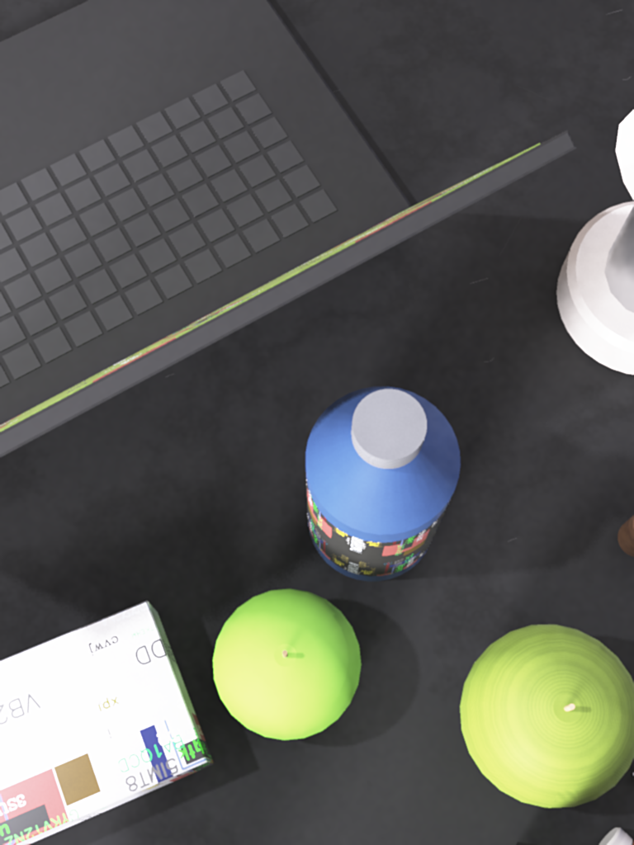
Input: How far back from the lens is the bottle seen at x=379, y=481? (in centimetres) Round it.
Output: 46
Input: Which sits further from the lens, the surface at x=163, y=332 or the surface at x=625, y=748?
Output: surface at x=163, y=332
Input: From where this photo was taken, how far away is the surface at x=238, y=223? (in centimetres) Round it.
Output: 64
